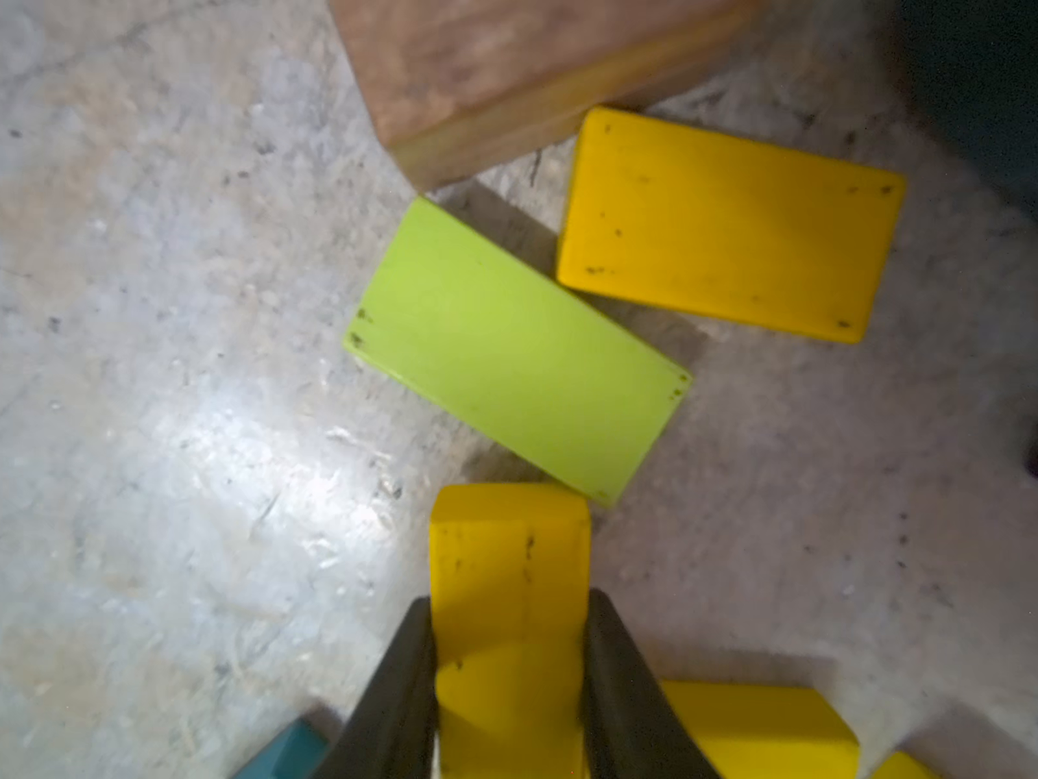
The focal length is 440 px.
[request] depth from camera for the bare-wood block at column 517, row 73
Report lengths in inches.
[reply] 2.4 inches.
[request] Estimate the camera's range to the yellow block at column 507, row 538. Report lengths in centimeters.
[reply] 7.8 centimeters.
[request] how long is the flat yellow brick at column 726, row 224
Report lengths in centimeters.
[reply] 6.0 centimeters.
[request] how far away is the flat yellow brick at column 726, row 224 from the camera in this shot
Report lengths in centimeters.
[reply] 7.9 centimeters.
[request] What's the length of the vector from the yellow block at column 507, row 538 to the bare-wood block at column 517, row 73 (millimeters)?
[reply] 69 millimeters.
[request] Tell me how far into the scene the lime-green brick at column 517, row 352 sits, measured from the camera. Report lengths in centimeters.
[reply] 8.0 centimeters.
